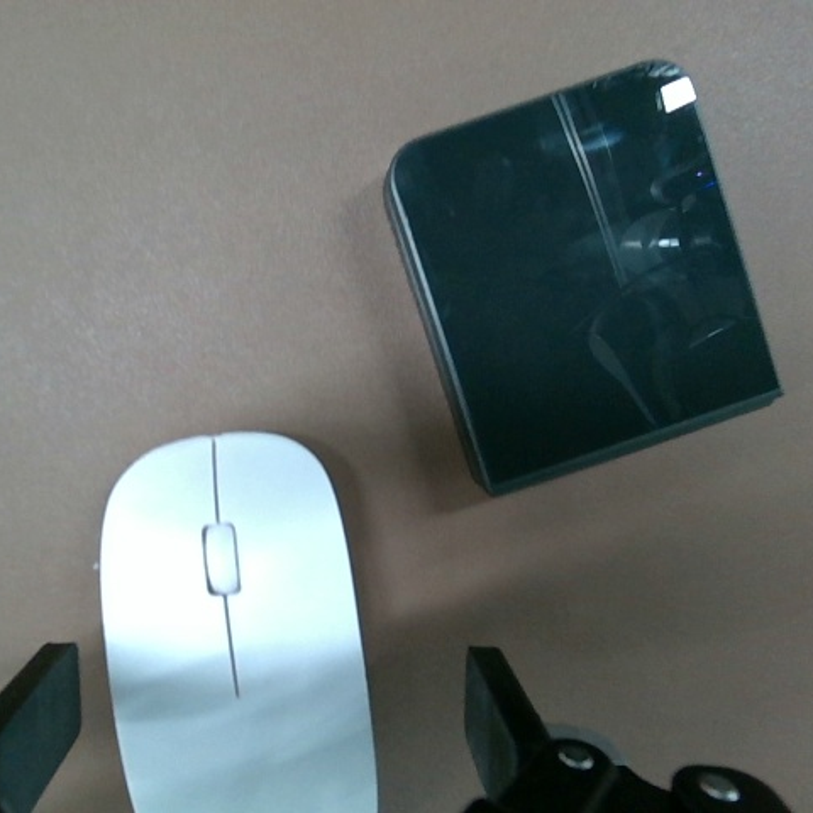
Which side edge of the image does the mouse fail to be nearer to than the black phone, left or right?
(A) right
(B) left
A
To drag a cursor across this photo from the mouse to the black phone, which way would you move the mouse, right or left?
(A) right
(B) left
A
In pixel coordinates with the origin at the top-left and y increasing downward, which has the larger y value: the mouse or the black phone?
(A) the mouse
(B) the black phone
A
